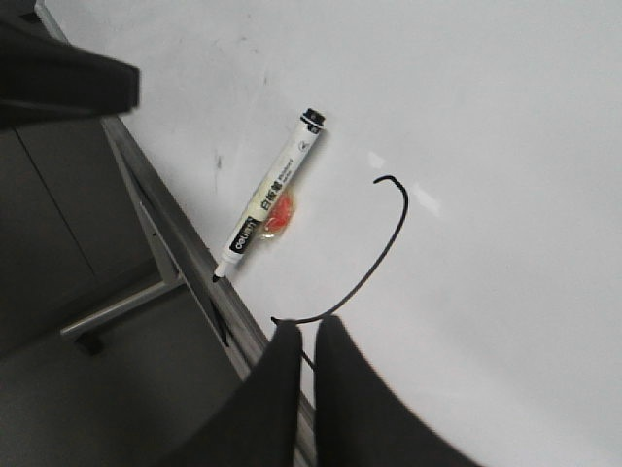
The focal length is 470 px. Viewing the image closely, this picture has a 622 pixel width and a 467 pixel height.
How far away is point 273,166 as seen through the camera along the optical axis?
0.31 m

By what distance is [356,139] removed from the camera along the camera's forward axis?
297 mm

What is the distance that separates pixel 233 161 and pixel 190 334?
3.359ft

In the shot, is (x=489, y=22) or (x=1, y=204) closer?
(x=489, y=22)

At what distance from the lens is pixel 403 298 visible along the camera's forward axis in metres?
0.26

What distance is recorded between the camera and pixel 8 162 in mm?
964

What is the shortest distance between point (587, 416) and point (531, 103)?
14.2cm

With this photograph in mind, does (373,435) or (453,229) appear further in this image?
(453,229)

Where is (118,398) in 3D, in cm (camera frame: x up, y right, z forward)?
(-44.7, -50.3, 122.7)

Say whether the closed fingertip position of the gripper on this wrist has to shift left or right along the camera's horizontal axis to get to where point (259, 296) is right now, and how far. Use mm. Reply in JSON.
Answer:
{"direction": "left", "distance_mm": 39}

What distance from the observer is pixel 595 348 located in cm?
20.1

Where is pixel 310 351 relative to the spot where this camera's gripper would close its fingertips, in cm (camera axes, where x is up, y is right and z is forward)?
(-4.8, -0.3, 18.0)

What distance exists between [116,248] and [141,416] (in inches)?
16.73

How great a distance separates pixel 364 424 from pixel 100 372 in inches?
54.55

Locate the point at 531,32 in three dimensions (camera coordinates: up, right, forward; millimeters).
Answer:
(93, 106, 235)

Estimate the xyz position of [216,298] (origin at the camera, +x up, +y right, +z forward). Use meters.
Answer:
(-0.056, -0.073, 0.355)

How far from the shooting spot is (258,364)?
88 mm

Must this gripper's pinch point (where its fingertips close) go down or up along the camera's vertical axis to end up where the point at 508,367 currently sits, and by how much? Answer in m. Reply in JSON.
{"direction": "down", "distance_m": 0.035}

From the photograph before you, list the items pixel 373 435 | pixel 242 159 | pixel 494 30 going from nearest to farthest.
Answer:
pixel 373 435
pixel 494 30
pixel 242 159

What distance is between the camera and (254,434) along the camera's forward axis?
67 mm

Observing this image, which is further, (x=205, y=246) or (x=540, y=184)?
(x=205, y=246)

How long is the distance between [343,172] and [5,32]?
185mm

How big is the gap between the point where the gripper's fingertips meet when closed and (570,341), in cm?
14.3

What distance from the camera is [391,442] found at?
65 mm

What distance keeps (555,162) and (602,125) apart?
0.02 meters

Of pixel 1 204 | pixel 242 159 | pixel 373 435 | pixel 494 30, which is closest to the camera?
pixel 373 435

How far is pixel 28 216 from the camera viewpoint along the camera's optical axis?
1.07 meters
